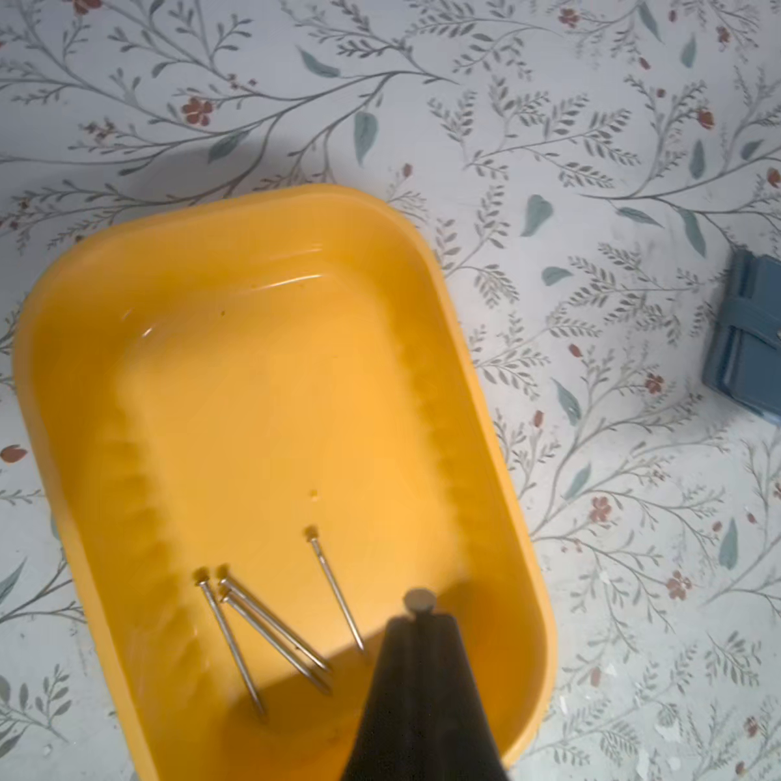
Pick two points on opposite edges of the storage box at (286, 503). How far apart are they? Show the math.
True size ≈ 16.6 cm
Edge pixels: (72, 572), (497, 436)
Apparent size = √((497 − 72)² + (572 − 436)²) = 446 px
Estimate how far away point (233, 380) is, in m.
0.228
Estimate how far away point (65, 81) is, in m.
0.222
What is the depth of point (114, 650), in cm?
15.2
